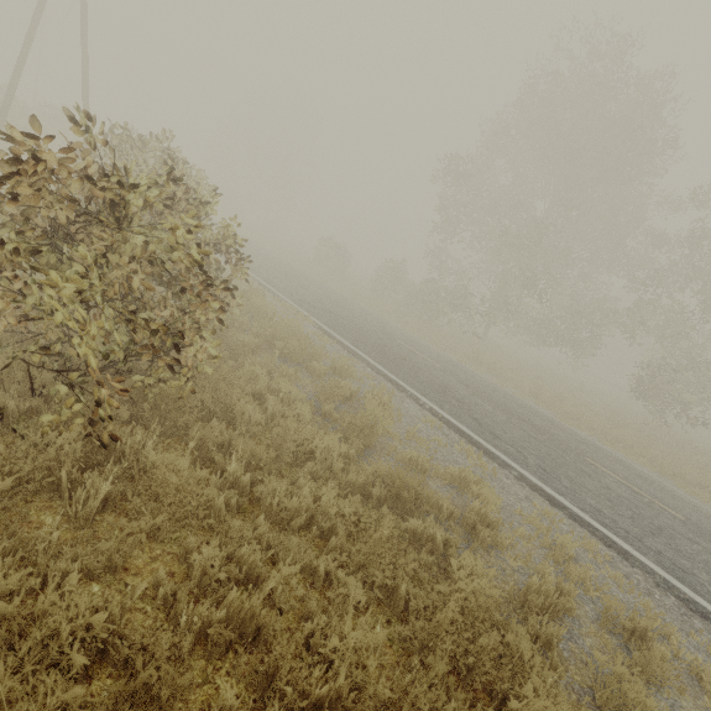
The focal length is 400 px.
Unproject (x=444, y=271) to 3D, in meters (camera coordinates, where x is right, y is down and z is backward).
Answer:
(6.32, -5.96, -28.12)

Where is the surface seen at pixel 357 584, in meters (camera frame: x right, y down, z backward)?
(0.02, 1.99, -3.44)

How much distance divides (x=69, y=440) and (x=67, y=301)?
1.29m

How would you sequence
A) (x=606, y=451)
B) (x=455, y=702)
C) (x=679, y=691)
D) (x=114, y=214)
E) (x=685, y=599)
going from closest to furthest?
(x=455, y=702)
(x=114, y=214)
(x=679, y=691)
(x=685, y=599)
(x=606, y=451)

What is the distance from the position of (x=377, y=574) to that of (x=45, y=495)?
9.51 ft

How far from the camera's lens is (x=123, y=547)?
2801 millimetres

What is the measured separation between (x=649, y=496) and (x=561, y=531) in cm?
466

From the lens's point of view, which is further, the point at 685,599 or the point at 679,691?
the point at 685,599

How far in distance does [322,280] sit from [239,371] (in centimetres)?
2061

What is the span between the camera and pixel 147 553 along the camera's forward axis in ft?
11.0

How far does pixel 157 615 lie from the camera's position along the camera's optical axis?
9.61 feet

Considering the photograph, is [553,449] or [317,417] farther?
[553,449]

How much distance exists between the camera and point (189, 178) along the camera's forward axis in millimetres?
9900

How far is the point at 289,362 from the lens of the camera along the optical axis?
8.74 m

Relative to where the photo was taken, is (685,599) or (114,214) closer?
(114,214)

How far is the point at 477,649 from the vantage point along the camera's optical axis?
3349mm

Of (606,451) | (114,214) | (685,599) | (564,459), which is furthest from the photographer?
(606,451)

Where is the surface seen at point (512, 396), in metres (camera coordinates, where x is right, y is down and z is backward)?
(5.80, 1.51, -14.62)

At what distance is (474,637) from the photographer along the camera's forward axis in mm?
3581

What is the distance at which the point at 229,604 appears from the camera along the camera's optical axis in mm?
2934

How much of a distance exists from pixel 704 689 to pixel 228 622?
5234mm

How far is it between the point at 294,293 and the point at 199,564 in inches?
535

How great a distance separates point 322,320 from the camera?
13.4m
